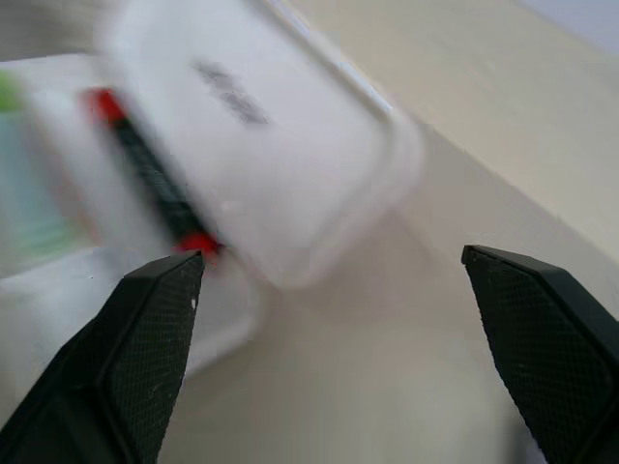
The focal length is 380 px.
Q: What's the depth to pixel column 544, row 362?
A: about 6.8cm
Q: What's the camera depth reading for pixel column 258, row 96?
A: about 18.3cm
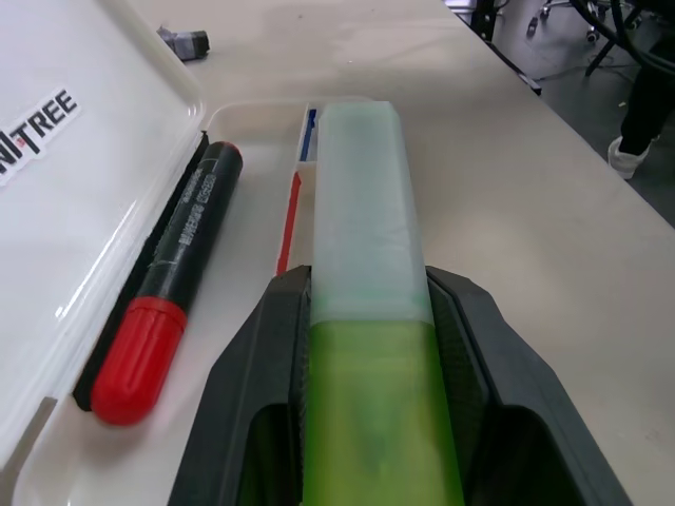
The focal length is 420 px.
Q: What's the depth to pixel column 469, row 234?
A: about 16.7cm
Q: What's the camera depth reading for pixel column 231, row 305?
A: about 14.9cm
